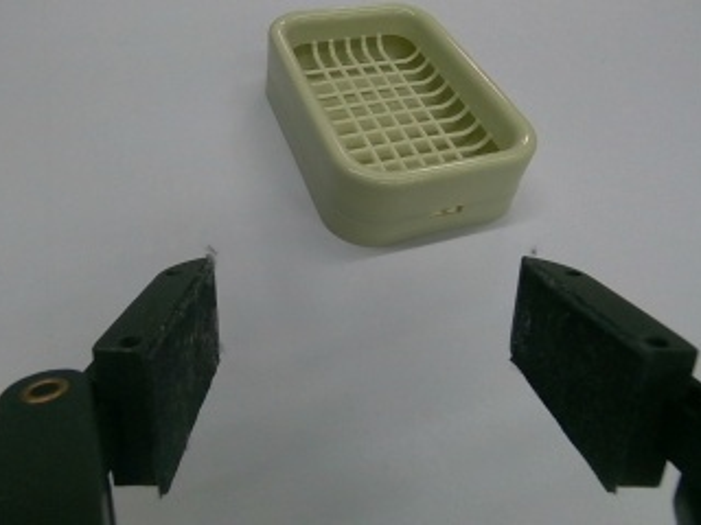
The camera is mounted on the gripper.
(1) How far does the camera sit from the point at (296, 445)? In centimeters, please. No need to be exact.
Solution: 14 centimeters or so.
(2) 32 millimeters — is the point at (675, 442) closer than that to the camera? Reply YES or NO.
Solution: NO
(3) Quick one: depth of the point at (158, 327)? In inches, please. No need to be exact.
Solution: It's roughly 3 inches from the lens.
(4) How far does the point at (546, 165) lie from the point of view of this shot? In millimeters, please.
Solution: Maybe 231 millimeters.
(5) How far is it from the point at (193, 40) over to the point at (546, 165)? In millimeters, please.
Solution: About 199 millimeters, straight-line.
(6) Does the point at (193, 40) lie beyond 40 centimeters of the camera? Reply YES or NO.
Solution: NO
